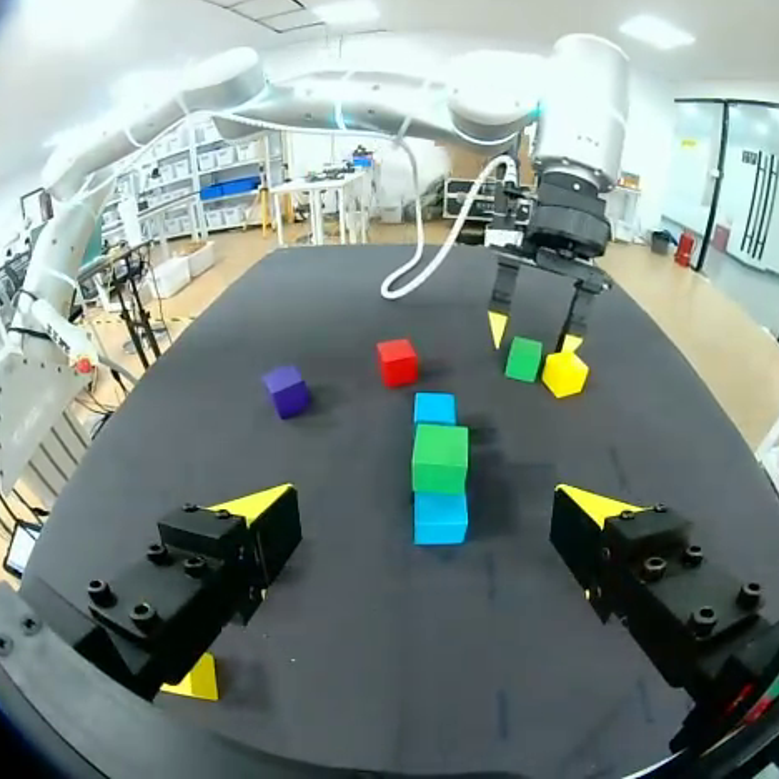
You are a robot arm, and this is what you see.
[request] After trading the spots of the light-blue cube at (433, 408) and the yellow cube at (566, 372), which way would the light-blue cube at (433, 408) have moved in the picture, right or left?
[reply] right
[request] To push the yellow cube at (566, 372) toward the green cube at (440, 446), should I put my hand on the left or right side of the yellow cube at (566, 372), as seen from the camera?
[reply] right
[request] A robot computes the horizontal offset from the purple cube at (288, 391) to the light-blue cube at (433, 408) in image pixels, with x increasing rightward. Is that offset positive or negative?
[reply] positive
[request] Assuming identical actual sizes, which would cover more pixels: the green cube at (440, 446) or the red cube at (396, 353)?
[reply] the green cube
